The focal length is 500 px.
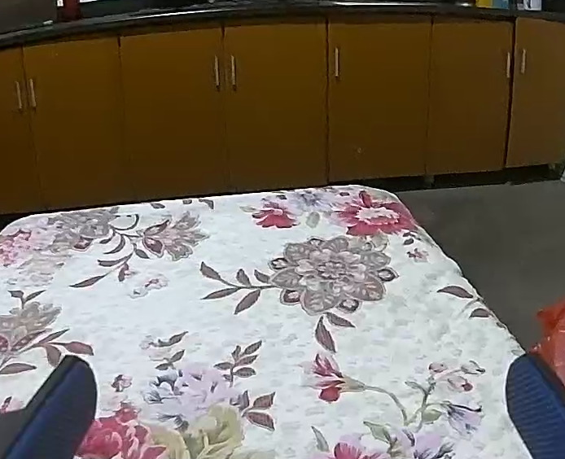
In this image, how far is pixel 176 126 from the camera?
1.801 meters

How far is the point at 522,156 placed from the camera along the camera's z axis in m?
2.043

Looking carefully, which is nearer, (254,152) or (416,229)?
(416,229)

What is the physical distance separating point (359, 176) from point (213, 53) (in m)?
0.748

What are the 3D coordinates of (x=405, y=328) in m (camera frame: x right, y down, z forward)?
(0.104, 0.085, 0.413)

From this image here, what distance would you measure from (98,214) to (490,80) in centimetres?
175.0

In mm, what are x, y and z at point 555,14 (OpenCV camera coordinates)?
(1179, -937, 1793)

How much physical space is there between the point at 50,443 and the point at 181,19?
177.1cm

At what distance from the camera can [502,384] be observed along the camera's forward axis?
33.3cm

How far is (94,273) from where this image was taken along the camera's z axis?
521 mm

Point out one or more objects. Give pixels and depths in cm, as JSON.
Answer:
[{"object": "floral cloth", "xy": [225, 384], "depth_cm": 36.1}]

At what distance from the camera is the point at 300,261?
528mm

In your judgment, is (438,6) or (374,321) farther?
(438,6)

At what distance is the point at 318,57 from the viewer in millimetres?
1764

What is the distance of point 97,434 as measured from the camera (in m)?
0.311

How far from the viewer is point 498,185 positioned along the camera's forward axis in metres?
2.077

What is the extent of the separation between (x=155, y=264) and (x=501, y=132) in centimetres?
185.7

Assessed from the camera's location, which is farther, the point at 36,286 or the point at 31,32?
the point at 31,32
